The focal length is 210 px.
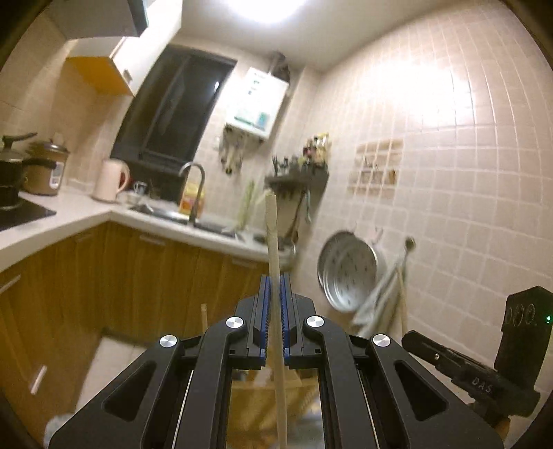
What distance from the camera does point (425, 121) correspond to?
543mm

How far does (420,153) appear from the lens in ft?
1.849

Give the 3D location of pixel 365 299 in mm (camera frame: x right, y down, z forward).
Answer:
(302, 239, 650)

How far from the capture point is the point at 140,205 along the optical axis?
1.169 meters

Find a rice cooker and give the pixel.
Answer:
(46,172)

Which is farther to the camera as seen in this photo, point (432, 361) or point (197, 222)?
point (197, 222)

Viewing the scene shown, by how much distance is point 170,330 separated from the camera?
3.380ft

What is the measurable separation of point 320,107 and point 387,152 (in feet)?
2.934

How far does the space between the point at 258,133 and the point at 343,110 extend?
640 millimetres

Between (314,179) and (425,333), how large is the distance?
85.8 cm

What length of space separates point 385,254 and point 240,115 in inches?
52.13

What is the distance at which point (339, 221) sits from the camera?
0.909m

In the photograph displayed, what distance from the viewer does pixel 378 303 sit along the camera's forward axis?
0.531 meters

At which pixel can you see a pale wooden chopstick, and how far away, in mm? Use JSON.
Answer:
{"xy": [273, 242], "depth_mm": 146}

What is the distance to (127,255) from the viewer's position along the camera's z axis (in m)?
0.880

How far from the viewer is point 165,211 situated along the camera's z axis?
131.5 cm

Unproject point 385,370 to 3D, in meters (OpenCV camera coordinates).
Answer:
(0.038, 0.049, 0.055)

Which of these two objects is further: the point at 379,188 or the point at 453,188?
the point at 379,188

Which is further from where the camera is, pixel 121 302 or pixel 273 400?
pixel 121 302
